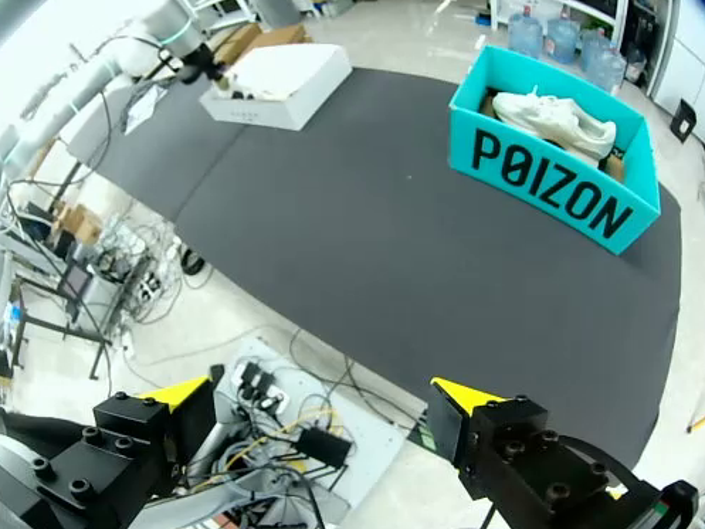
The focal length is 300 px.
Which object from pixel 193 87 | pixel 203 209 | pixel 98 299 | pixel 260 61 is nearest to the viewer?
pixel 203 209

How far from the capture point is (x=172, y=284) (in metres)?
1.599

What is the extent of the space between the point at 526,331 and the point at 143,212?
253.5cm

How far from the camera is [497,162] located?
0.468 meters

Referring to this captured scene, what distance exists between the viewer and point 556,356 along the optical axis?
39.4 centimetres

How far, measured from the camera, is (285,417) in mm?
1062

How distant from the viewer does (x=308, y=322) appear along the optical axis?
513mm

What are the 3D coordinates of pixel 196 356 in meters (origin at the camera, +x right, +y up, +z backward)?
(-0.819, -0.486, -1.382)

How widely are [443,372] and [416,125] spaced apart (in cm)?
52.1

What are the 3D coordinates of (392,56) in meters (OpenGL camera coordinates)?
(0.364, 1.695, -2.007)

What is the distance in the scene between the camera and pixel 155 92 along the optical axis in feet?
3.673

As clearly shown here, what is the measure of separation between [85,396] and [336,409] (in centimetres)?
208.9

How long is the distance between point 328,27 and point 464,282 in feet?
10.860

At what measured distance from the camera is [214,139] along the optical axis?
0.794 metres

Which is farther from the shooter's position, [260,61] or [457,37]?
[457,37]

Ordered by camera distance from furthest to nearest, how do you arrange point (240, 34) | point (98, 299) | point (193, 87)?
point (240, 34)
point (98, 299)
point (193, 87)

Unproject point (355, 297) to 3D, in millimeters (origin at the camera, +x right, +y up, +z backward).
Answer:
(5, -55, -512)

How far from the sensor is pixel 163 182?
78.8 centimetres

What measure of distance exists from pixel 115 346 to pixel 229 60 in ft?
8.148

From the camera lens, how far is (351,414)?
1034 millimetres

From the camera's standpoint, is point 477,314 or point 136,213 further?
point 136,213

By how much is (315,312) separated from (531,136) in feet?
1.525

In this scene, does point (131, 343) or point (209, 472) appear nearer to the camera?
point (209, 472)
